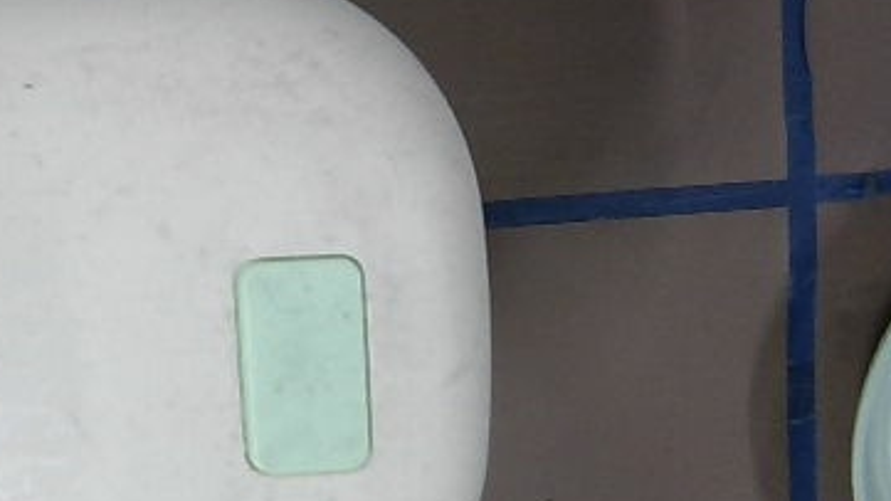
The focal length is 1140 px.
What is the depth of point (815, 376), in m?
0.413
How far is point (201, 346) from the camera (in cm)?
22.7
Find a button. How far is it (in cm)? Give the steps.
Position in the image: (302, 366)
Endpoints: (298, 258), (309, 475)
Size in pixels = sqrt((309 - 298)**2 + (475 - 258)**2) = 217 px
Physical size ~ 4.4 cm
Distance = focal length * physical size / size in pixels = 1140 * 4.4 / 217 = 23.1 cm
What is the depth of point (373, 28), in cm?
23.4
